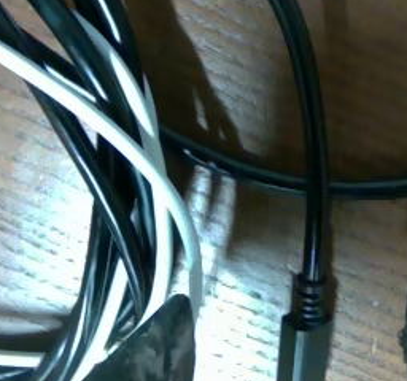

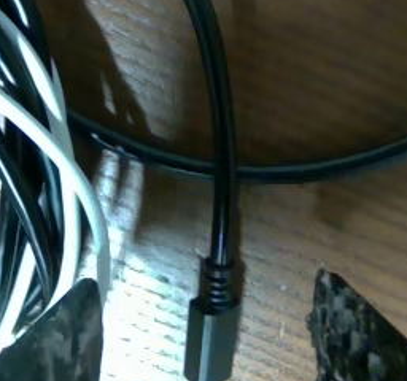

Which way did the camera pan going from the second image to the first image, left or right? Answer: left
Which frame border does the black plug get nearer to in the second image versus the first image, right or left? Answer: left
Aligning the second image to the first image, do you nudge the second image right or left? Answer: right
